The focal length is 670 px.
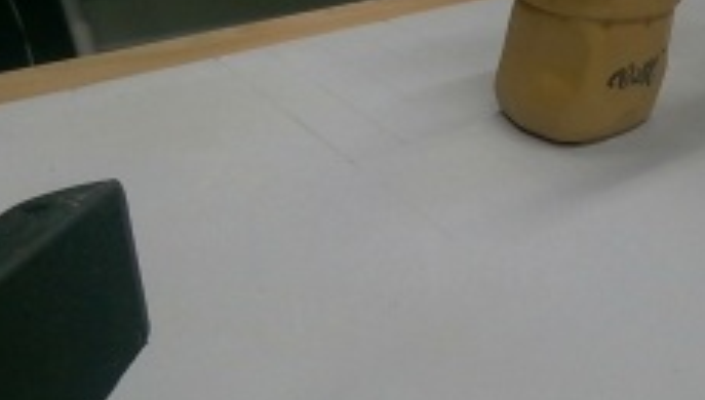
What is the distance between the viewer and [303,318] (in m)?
0.22

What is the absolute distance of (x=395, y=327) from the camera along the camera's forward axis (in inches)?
8.35

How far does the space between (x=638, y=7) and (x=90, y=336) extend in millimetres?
268

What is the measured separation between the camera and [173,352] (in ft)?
0.68

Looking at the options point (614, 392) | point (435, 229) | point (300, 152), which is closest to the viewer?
point (614, 392)

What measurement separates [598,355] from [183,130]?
221 mm

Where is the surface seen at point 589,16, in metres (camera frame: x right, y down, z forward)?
(0.101, -0.078, 0.278)

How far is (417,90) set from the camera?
365 mm

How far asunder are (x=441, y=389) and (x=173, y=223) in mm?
130

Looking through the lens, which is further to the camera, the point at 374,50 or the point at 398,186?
the point at 374,50

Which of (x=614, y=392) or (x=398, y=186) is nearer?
(x=614, y=392)

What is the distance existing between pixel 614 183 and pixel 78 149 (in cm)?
24.0

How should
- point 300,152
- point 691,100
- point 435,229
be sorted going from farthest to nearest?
1. point 691,100
2. point 300,152
3. point 435,229

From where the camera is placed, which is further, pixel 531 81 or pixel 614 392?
pixel 531 81

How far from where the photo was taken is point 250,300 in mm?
227

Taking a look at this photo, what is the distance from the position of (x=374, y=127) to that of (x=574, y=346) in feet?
0.54

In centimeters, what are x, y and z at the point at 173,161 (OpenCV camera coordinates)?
(-7.7, -1.6, 30.7)

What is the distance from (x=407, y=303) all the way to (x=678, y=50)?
0.30m

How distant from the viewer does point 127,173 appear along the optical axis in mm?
299

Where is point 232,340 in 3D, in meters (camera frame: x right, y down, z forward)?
(-0.037, 0.044, 0.211)

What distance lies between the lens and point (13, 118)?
1.143 ft

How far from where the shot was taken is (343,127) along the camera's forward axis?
33.2cm

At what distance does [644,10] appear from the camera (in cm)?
27.8
